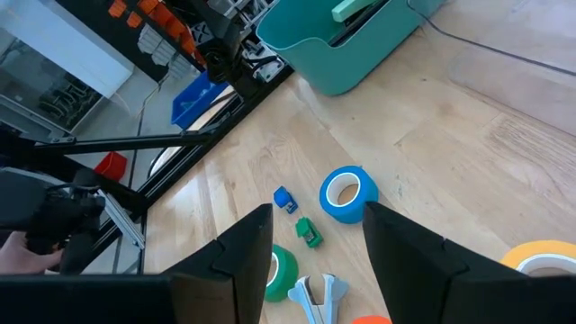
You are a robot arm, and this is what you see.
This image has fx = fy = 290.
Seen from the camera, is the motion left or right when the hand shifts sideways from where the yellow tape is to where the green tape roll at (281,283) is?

Left.

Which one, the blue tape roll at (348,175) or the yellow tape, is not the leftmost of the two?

The yellow tape.

